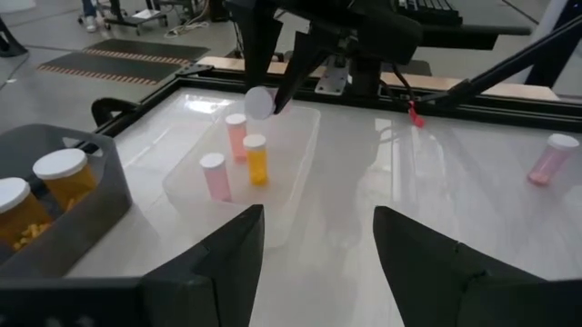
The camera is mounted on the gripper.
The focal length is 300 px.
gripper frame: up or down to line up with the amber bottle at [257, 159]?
down

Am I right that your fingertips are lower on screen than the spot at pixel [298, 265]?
no

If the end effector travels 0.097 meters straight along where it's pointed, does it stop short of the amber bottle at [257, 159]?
yes

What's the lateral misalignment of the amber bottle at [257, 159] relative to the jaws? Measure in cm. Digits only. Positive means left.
5.2

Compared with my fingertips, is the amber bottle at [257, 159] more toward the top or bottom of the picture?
top

